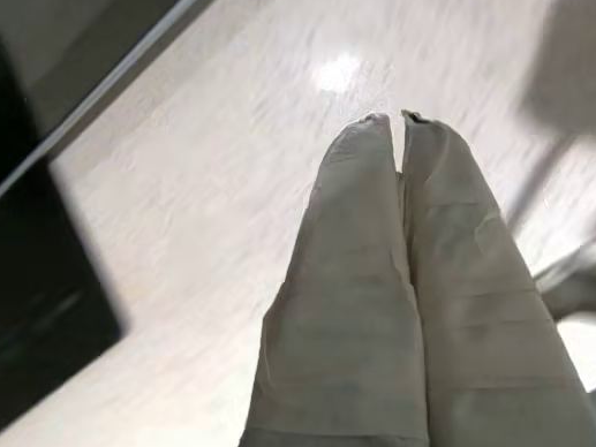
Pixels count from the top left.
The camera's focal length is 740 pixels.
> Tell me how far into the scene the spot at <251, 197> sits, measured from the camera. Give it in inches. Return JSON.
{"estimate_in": 16.5}
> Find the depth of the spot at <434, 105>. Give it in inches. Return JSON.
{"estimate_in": 14.1}
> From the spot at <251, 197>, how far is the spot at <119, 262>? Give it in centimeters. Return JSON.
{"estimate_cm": 11.2}
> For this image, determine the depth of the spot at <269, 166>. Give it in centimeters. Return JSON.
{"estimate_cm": 41.3}
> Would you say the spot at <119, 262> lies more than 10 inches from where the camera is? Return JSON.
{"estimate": true}
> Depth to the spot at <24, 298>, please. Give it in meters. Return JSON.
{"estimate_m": 0.526}
